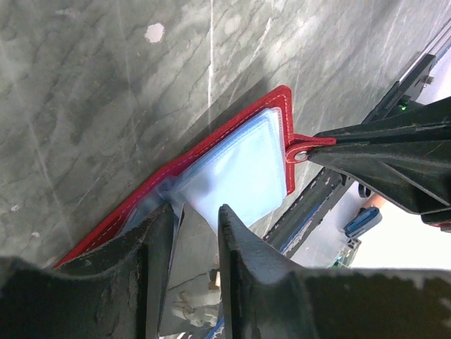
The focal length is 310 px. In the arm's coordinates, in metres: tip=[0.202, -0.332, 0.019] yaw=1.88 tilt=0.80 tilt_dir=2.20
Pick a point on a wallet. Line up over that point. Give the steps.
Wallet: pixel (235, 171)
Going straight down, the gripper lands at: (191, 205)
Error right in the image ~ 0.025 m
Error up in the image ~ 0.010 m
Image right, in the arm's axes = (cos(yaw), sin(yaw)) = (cos(1.88), sin(1.88)) = (-0.304, 0.953)
Image up, in the arm's axes = (-sin(yaw), cos(yaw)) = (-0.953, -0.304)
Move = error right * image right + error up * image up = 0.025 * (-0.304, 0.953) + 0.010 * (-0.953, -0.304) = (-0.017, 0.021) m
New position = tip + move = (0.202, -0.332) + (-0.017, 0.021) = (0.185, -0.311) m
Length of the move = sqrt((-0.017)**2 + 0.021**2) = 0.027 m
Already lined up (within 0.02 m)? 0.027 >= 0.02, so no
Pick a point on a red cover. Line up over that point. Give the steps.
Red cover: pixel (277, 99)
Going straight down, the gripper lands at: (191, 205)
Error right in the image ~ 0.053 m
Error up in the image ~ 0.041 m
Image right, in the arm's axes = (cos(yaw), sin(yaw)) = (cos(1.88), sin(1.88)) = (-0.304, 0.953)
Image up, in the arm's axes = (-sin(yaw), cos(yaw)) = (-0.953, -0.304)
Move = error right * image right + error up * image up = 0.053 * (-0.304, 0.953) + 0.041 * (-0.953, -0.304) = (-0.055, 0.038) m
New position = tip + move = (0.202, -0.332) + (-0.055, 0.038) = (0.147, -0.294) m
Length of the move = sqrt((-0.055)**2 + 0.038**2) = 0.067 m
Already lined up (within 0.02 m)? 0.067 >= 0.02, so no
